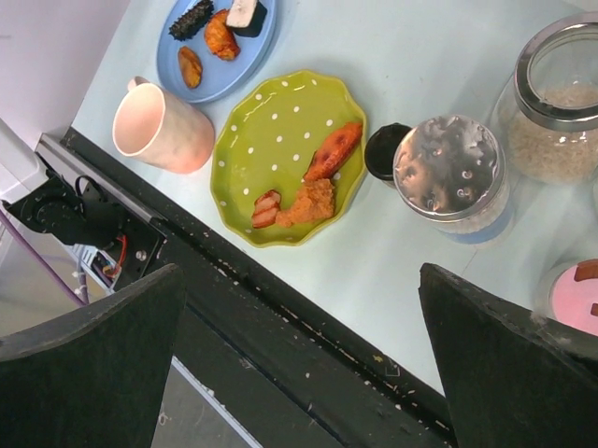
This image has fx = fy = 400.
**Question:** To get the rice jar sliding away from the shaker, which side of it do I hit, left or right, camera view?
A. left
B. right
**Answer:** A. left

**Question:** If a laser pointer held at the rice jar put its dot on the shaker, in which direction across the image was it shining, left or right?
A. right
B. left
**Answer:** B. left

